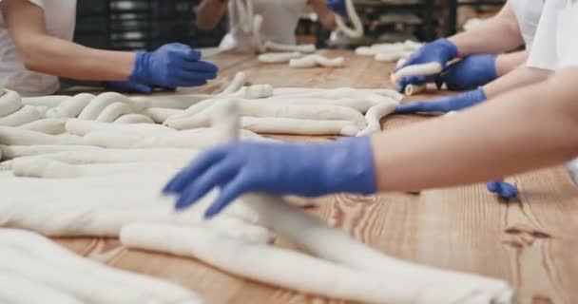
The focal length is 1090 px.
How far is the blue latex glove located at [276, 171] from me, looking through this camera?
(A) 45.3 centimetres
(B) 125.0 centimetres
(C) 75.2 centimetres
B
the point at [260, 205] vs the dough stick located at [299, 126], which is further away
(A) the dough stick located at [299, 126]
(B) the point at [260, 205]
A
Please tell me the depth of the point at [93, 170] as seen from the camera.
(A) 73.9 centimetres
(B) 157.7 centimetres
B
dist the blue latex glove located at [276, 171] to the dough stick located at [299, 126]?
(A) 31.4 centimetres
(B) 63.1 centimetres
B
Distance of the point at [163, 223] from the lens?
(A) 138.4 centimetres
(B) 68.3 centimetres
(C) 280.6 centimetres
A
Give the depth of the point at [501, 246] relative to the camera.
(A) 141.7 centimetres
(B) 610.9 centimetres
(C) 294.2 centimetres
A
